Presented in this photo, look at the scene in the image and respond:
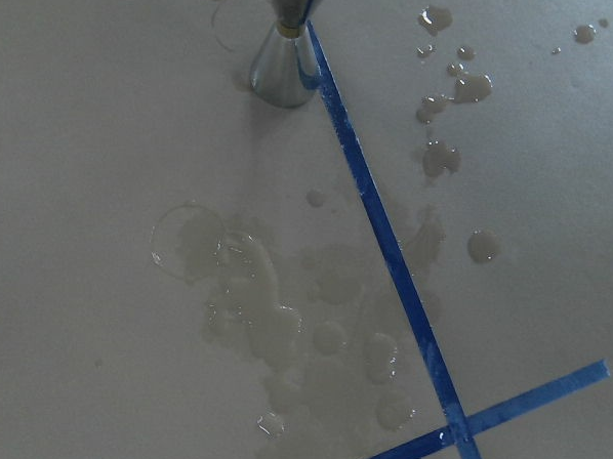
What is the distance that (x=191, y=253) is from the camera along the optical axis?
0.852 feet

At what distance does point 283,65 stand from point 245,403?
0.602ft

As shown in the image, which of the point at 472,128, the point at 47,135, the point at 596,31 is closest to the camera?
the point at 47,135

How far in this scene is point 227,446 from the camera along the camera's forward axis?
9.57 inches

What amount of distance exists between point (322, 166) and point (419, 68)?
88 mm

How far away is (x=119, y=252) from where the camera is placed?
25.6cm

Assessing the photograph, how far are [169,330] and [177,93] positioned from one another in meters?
0.14

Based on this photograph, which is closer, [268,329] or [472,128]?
[268,329]

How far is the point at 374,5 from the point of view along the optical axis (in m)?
0.30

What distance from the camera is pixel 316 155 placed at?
27.7cm

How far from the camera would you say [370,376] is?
0.26 m

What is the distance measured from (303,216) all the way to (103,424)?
151 mm

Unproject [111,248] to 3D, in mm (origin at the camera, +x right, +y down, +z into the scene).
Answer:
(-106, 10, 256)

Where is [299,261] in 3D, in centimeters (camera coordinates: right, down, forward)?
(-0.4, 1.8, 26.5)

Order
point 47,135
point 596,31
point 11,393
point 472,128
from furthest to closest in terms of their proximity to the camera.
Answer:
point 596,31 > point 472,128 > point 47,135 > point 11,393

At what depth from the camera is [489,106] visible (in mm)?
294

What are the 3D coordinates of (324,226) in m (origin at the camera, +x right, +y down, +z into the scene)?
(0.010, -0.001, 0.270)

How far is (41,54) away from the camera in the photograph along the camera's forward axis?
0.894ft

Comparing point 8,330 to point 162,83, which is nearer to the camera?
point 8,330

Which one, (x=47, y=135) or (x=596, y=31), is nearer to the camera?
(x=47, y=135)

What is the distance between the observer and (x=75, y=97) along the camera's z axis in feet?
0.89

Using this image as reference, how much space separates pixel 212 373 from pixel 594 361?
21.3cm

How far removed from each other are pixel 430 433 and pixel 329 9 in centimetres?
25.3
